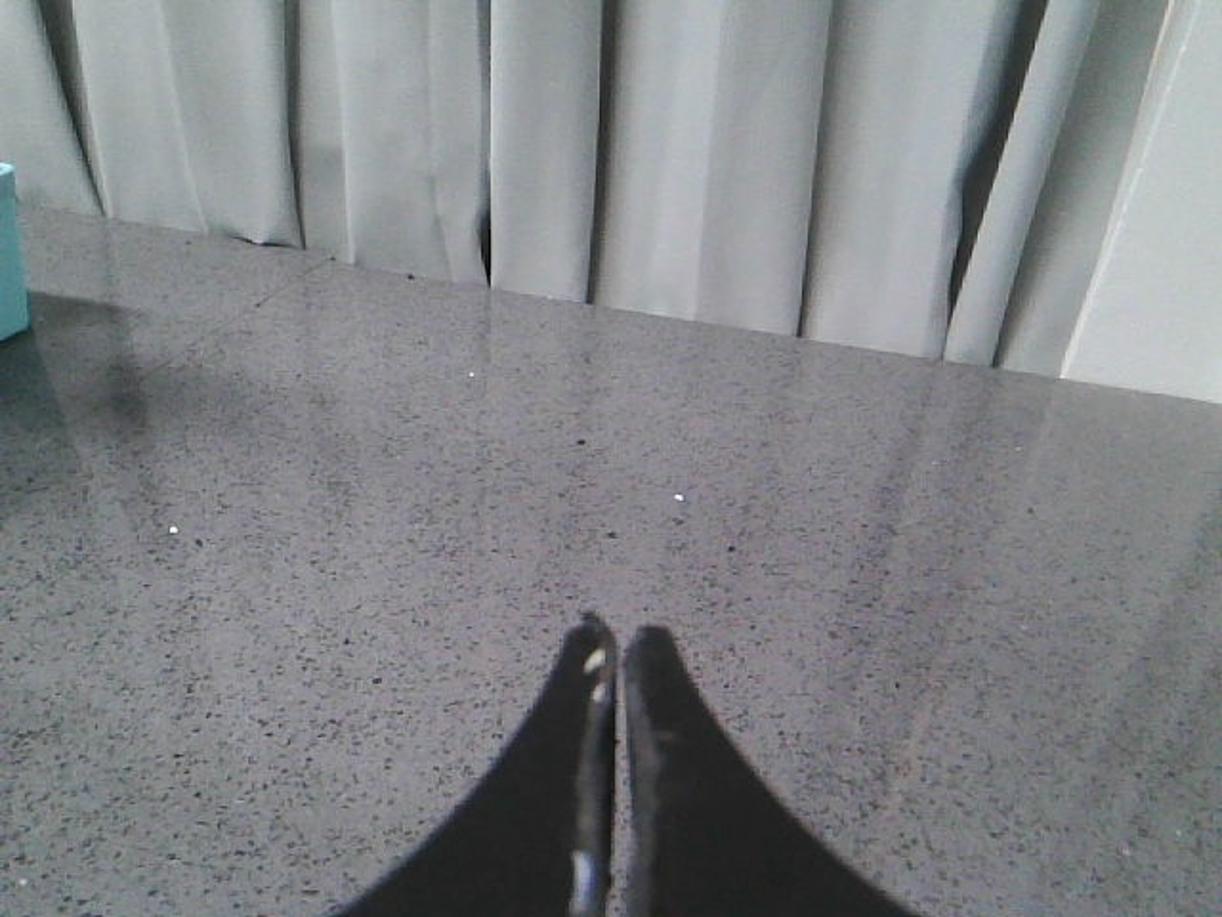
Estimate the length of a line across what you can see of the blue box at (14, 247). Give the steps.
Actual span ≈ 10.2 cm
Edge pixels: (14, 170), (14, 333)
Span in the image = 333 − 170 = 163 px
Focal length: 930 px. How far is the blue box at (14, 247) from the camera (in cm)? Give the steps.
Depth = focal length × actual span ÷ span in the image = 930 × 10.2 ÷ 163 = 58.2 cm
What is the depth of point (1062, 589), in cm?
46.5
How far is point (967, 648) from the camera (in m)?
0.420
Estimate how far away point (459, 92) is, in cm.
67.0
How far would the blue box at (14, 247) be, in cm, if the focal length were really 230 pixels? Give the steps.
Depth = focal length × actual span ÷ span in the image = 230 × 10.2 ÷ 163 = 14.4 cm
